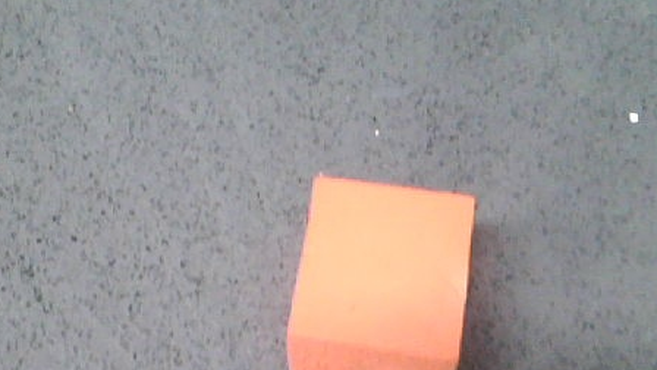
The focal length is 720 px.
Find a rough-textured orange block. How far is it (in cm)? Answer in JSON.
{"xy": [379, 294], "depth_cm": 24.8}
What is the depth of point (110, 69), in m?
0.371
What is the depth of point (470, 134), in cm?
34.8
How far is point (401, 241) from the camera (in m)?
0.257
